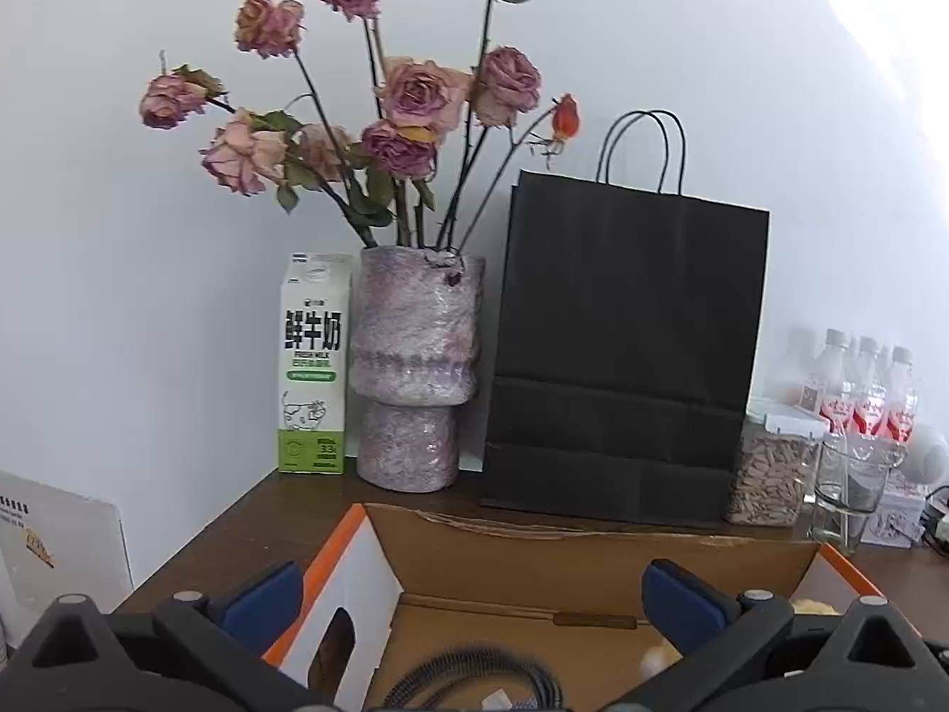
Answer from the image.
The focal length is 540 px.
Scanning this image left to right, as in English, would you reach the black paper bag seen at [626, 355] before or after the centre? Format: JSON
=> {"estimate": "after"}
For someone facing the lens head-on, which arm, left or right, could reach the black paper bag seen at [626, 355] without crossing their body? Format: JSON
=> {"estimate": "left"}
